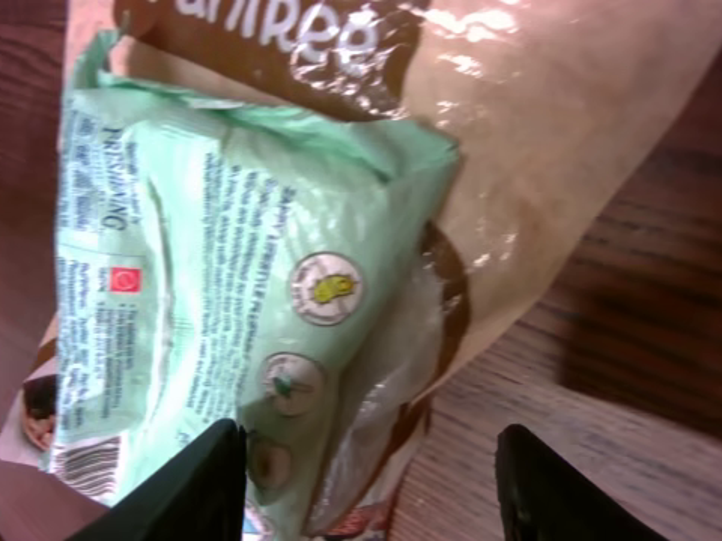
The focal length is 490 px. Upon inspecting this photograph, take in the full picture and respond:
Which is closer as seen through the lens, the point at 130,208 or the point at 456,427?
the point at 130,208

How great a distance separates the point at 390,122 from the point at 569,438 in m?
0.079

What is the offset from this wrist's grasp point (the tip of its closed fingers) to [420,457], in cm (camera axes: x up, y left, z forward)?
(-1.7, -1.2, 3.9)

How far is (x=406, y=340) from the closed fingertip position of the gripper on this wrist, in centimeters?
2.2

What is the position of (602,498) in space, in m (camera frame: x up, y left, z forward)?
(-0.030, -0.032, 0.063)

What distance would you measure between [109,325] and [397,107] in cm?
7.2

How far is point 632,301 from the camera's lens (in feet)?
0.302

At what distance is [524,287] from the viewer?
10.1cm

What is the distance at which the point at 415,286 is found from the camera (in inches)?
3.92

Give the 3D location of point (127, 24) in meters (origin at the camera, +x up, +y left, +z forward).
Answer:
(0.052, 0.050, 0.105)

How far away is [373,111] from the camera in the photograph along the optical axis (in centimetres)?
9.2

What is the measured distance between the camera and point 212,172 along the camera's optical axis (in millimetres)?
83

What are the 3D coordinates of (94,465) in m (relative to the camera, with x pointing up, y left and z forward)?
(-0.047, 0.065, 0.121)

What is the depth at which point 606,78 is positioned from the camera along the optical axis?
84 mm

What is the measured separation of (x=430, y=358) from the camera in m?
0.105

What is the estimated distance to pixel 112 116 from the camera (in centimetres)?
8.7

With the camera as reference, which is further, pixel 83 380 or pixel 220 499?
pixel 83 380

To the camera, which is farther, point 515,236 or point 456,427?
point 456,427

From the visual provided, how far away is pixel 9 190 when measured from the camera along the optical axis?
247mm

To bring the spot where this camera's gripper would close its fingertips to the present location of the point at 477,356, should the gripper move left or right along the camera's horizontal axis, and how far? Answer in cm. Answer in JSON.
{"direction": "right", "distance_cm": 2.4}

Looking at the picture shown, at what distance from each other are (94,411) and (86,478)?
0.087 ft

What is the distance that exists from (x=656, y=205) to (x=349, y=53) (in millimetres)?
63

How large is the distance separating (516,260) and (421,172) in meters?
0.029

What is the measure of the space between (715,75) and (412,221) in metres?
0.054

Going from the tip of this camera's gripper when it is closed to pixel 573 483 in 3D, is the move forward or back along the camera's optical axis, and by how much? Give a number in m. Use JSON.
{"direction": "back", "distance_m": 0.028}
